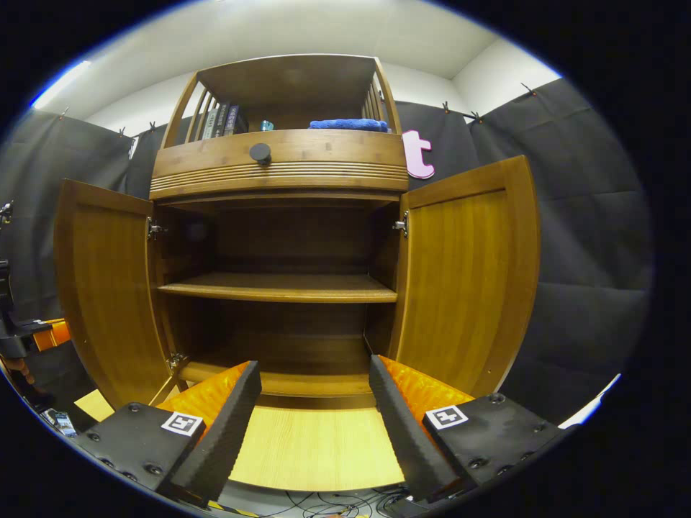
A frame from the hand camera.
Input: the depth at the point at <277, 351>? Give it in centimetres. Use a full sentence.
Output: The point at <277, 351> lies at roughly 69.9 cm from the camera.
Input: I need to know which of the point at <148, 183> and the point at <404, 354> is farther from the camera. Use a full sentence.
Output: Between the point at <148, 183> and the point at <404, 354>, the object deeper in the scene is the point at <148, 183>.
Input: Am I right that the point at <211, 238> is closer to the camera than the point at <356, 120>, or not? (Y/N)
Output: N
Input: Say the depth of the point at <137, 278>. Give it in centimetres. Use a full sentence.
Output: By my estimate, the point at <137, 278> is 34.4 cm from the camera.
Input: the depth at the point at <232, 375>? Give it in centimetres. Use a full sentence.
Output: Seen from the camera, the point at <232, 375> lies at a depth of 10.8 cm.
